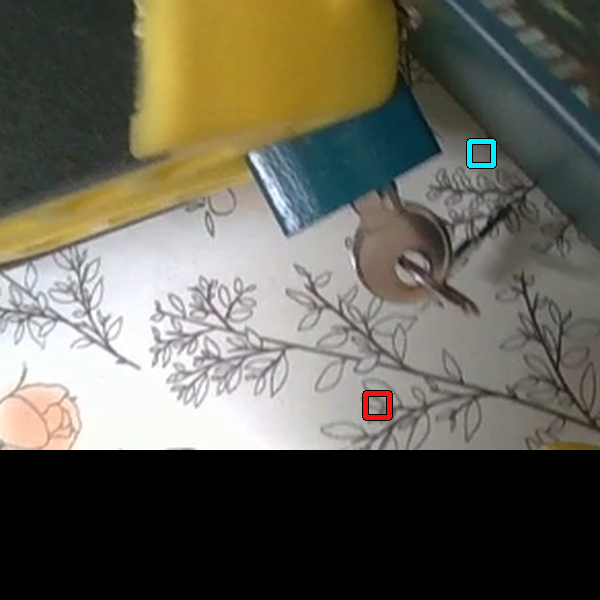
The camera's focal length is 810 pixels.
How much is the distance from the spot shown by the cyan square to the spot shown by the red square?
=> approx. 5.0 cm
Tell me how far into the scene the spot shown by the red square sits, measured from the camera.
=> approx. 14.7 cm
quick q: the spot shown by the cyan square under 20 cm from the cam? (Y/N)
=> Y
